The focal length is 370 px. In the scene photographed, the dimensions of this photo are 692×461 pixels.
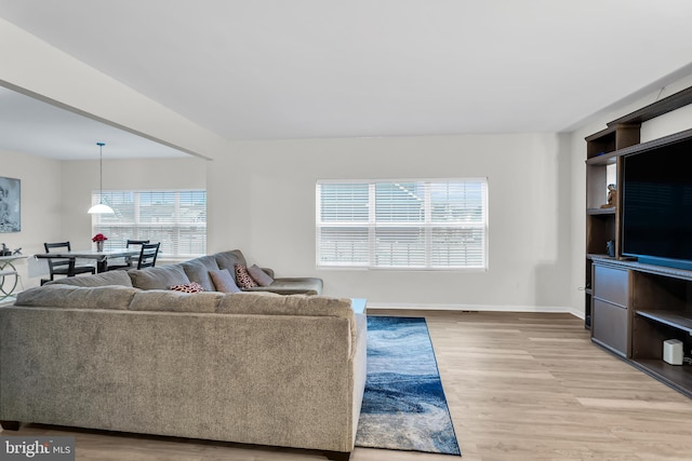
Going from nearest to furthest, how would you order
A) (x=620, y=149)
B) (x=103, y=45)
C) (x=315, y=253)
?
(x=103, y=45) → (x=620, y=149) → (x=315, y=253)

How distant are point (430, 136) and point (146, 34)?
3.82 meters

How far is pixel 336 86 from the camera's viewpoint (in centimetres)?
331

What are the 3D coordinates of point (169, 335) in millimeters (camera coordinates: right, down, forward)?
(-972, 577, 2014)

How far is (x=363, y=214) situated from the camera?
17.9ft

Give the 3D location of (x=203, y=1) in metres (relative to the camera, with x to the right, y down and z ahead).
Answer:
(-0.79, -1.27, 2.03)

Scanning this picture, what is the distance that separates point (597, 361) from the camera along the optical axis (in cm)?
335

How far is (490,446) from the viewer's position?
6.80 ft

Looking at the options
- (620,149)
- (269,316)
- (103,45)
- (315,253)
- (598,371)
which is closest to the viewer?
(269,316)

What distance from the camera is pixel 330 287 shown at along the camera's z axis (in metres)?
5.45

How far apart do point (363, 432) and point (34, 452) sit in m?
1.78

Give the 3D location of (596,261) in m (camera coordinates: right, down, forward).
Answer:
(2.59, 0.32, 3.79)

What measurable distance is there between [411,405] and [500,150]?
392 cm

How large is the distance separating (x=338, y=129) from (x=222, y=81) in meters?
1.91

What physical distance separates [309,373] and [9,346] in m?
1.79

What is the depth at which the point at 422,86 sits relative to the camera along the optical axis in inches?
131

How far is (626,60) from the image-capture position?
9.20 ft

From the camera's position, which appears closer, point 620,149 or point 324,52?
point 324,52

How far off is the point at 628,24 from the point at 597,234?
2683 mm

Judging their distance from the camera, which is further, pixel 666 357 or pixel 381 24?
pixel 666 357

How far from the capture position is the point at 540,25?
2279mm

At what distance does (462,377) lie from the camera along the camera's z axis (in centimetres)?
299

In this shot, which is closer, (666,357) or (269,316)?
(269,316)
